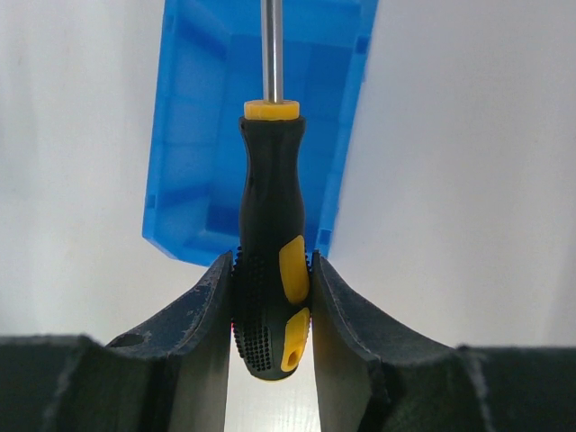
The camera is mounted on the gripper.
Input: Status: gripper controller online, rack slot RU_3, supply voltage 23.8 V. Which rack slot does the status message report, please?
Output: RU_3
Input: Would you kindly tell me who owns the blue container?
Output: Can't tell from the photo
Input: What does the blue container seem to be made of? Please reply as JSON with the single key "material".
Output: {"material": "plastic"}
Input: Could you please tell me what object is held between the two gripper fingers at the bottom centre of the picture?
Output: A screwdriver
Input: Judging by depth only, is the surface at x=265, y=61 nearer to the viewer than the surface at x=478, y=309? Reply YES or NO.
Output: YES
